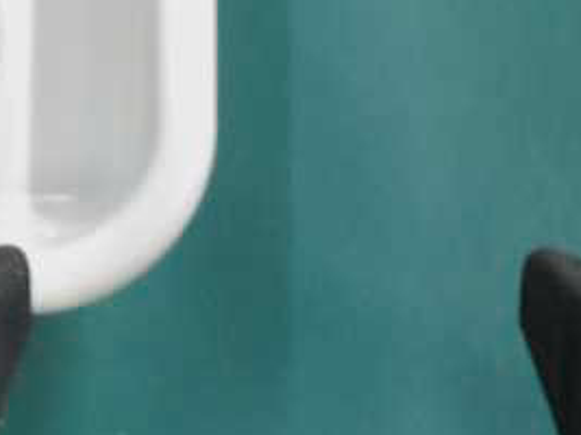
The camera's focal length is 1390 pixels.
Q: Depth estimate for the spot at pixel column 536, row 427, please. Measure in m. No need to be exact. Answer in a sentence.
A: In this image, the depth of the spot at pixel column 536, row 427 is roughly 0.26 m.
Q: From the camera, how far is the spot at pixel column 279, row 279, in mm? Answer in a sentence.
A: In camera coordinates, the spot at pixel column 279, row 279 has a depth of 270 mm.
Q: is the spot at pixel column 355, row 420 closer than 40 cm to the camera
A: yep
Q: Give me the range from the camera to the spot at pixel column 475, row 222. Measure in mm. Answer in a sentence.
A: The camera sees the spot at pixel column 475, row 222 at a depth of 271 mm.
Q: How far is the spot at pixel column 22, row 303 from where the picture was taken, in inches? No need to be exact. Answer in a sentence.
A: Seen from the camera, the spot at pixel column 22, row 303 lies at a depth of 6 in.
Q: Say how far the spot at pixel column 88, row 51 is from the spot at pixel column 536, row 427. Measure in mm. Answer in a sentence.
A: Measured in 3D, the distance from the spot at pixel column 88, row 51 to the spot at pixel column 536, row 427 is 115 mm.
